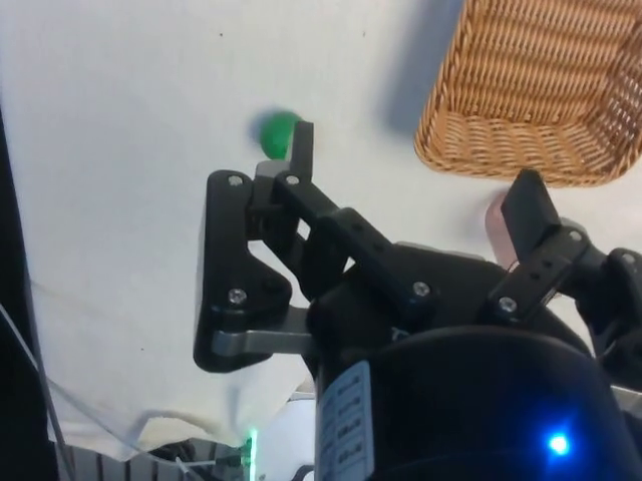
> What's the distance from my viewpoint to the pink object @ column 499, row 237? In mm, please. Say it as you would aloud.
Five hundred seventy-eight millimetres
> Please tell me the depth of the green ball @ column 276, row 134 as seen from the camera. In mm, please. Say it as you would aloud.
Five hundred eleven millimetres
